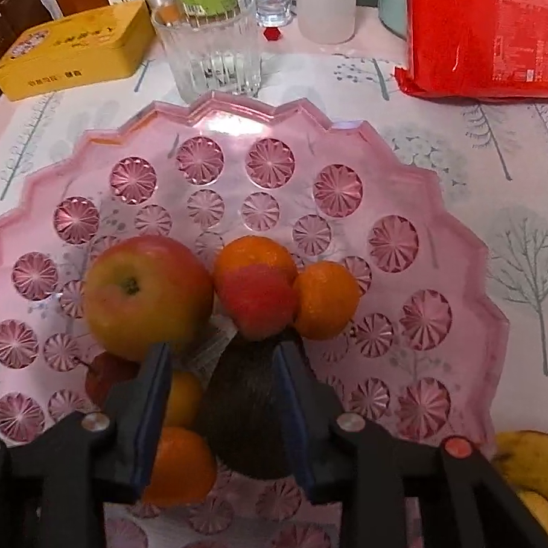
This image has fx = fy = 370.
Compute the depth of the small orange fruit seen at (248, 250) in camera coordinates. ~18.8cm.
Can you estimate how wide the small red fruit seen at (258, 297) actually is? ~2.8cm.
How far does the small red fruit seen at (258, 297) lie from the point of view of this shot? ~14.9cm.
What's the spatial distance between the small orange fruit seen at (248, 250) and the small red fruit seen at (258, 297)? ~4.4cm.
